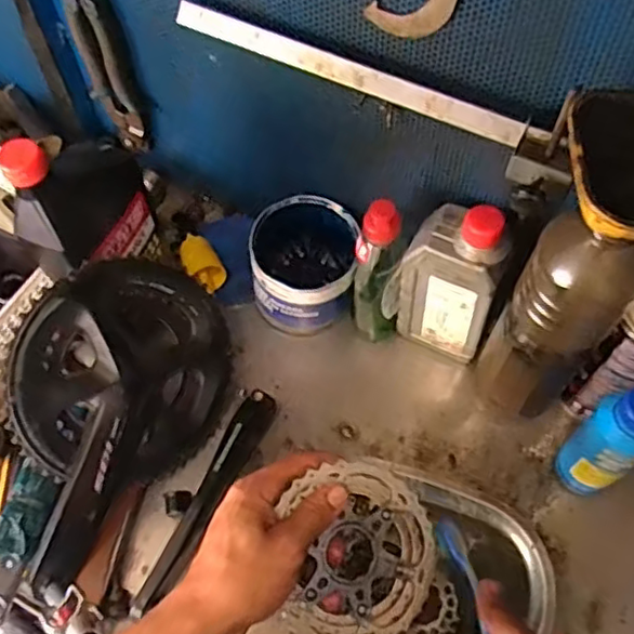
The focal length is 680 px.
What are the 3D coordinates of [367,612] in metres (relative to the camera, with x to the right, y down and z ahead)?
(0.035, 0.203, 0.464)

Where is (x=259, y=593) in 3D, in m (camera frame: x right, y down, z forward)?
(-0.035, 0.168, 0.410)

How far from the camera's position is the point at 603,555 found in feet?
1.855

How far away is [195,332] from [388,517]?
0.237 meters

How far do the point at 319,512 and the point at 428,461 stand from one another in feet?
0.598

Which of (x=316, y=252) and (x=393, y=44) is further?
(x=316, y=252)

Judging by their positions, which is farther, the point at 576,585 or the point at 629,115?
the point at 576,585

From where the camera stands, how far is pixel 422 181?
571 mm

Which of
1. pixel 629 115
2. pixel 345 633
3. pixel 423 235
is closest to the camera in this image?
pixel 629 115

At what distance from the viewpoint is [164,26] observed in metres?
0.568

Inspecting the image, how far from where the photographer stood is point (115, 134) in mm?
718

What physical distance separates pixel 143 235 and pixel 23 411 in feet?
0.590

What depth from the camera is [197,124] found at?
665mm

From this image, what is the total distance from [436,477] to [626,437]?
0.173 metres

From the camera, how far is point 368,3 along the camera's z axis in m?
0.452

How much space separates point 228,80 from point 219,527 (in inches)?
14.95

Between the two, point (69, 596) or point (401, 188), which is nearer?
point (69, 596)

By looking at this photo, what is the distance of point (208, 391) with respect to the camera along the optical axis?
61.1 cm

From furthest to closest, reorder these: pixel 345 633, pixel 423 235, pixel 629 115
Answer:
pixel 423 235 → pixel 345 633 → pixel 629 115

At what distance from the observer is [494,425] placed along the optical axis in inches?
24.36

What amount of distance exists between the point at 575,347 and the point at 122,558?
15.78 inches

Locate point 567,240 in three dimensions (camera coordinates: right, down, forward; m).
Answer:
(0.162, -0.049, 0.437)

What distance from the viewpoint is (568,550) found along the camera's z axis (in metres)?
0.570
